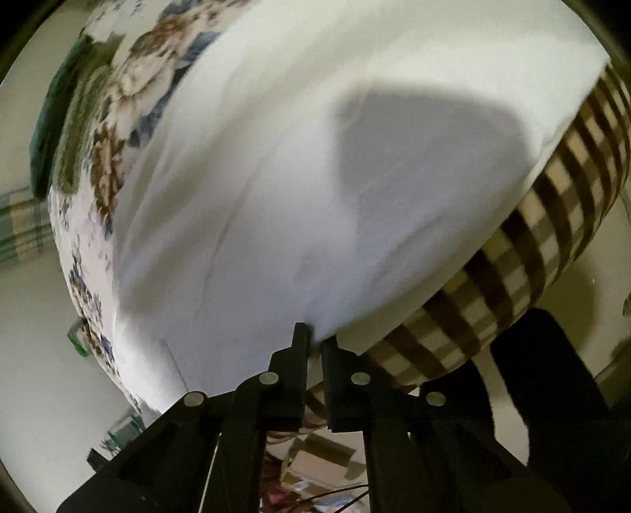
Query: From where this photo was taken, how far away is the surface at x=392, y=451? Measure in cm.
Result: About 4.4 cm.
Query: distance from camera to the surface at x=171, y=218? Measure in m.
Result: 0.159 m.
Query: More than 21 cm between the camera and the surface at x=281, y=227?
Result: Nope.
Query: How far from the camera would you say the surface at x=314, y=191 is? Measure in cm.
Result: Depth: 11.1 cm.
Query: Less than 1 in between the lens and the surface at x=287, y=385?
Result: Nope.
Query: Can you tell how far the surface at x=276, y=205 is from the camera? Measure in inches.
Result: About 4.7 in from the camera.
